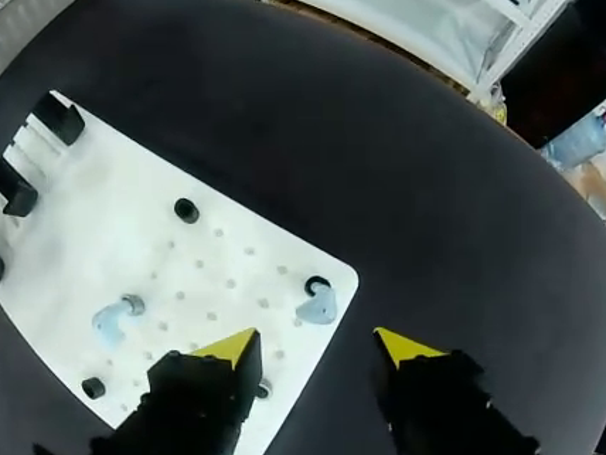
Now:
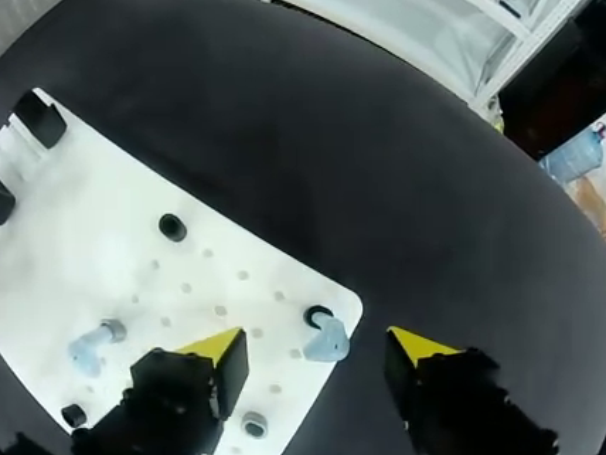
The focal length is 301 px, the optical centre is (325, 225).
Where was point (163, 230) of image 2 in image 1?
[178, 213]
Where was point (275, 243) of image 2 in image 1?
[279, 222]
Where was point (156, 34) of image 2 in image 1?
[163, 37]
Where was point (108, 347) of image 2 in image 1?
[128, 320]
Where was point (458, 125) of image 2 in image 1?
[448, 112]
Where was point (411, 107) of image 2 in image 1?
[403, 96]
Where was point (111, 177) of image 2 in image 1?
[128, 169]
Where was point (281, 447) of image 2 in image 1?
[286, 410]
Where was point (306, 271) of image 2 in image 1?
[307, 247]
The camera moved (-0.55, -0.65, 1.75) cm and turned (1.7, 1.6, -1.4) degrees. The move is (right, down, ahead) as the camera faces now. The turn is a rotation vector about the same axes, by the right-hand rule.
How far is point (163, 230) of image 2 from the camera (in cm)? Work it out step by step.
Same point in image 1: (178, 213)
Lens distortion: too large to triangulate
Depth ≈ 12.6 cm
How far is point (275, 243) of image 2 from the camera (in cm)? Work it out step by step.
Same point in image 1: (279, 222)
Lens distortion: small
Without the rotation = (279, 222) rotated by (-1.7, -1.6, 1.4) degrees = (270, 230)
Disparity in y = 230 - 243 = -13 px
Pixels from centre = 230 - 225 = 5 px
Depth = (focal length * move down - pixels from centre * move ahead) / disparity = (301 * (-0.65) - 5 * 1.75) / (-13) = (-195.65 - 8.75) / (-13) = -204.4 / (-13) = 15.7 cm
